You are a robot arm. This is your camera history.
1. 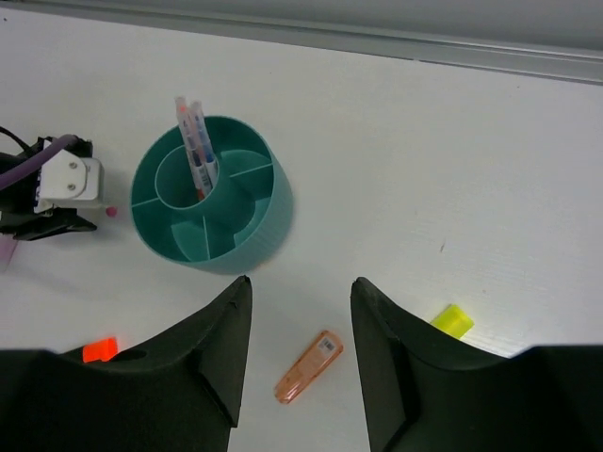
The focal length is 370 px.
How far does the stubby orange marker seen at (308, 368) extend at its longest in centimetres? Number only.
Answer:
8.6
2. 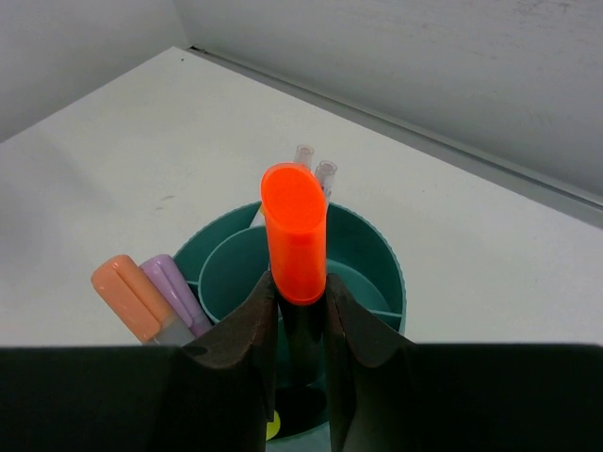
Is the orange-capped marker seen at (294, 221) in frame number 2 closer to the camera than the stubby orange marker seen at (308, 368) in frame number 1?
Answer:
Yes
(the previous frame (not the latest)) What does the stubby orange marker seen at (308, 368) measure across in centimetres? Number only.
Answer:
2.7
